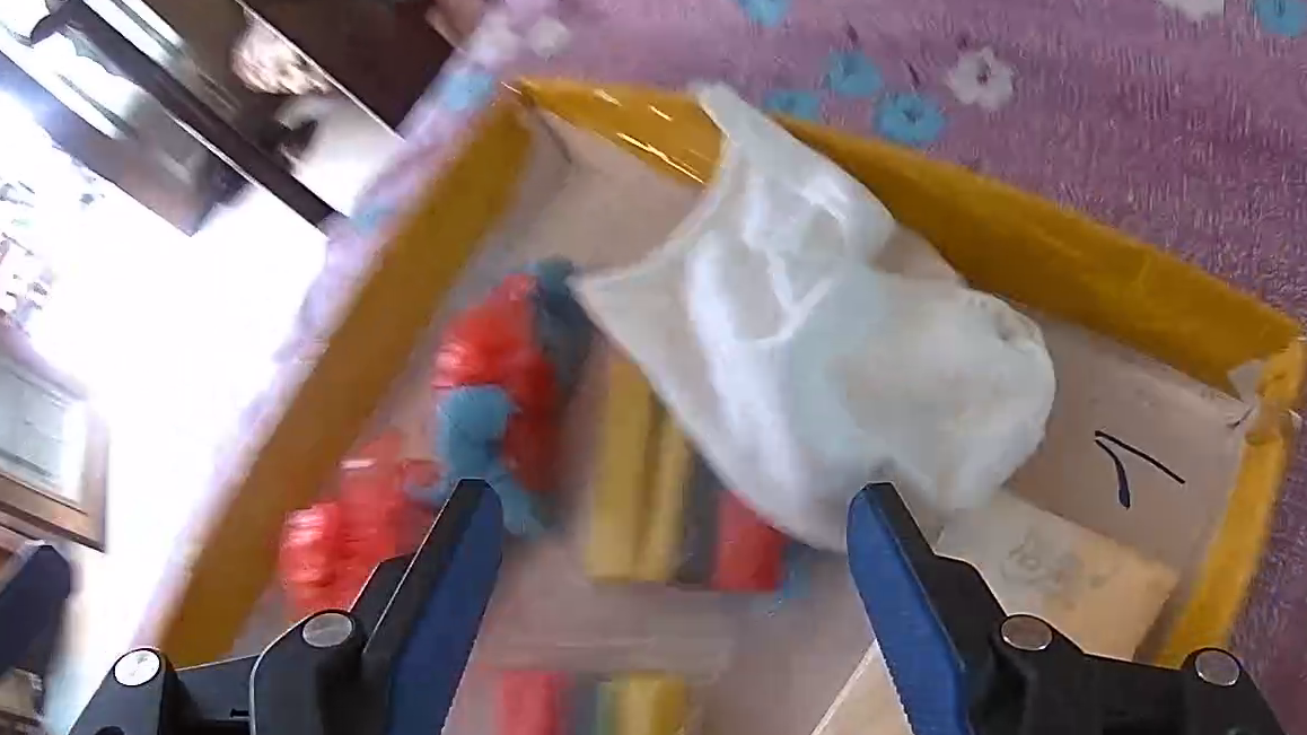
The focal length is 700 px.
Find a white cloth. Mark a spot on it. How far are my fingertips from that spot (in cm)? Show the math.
Where the fingertips would meet: at (678, 502), depth ≈ 12.9 cm
White cloth: at (812, 370), depth ≈ 12.7 cm
Forward = object depth − fingertip depth = 12.7 − 12.9 = -0.2 cm
Right of the fingertips ≈ 2.5 cm
Down from the fingertips ≈ -2.5 cm
Straight-line distance = √(forward² + right² + down²) = √((-0.2)² + 2.5² + (-2.5)²) = 3.5 cm
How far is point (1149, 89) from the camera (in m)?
0.156
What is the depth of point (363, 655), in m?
0.070
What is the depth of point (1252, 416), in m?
0.100
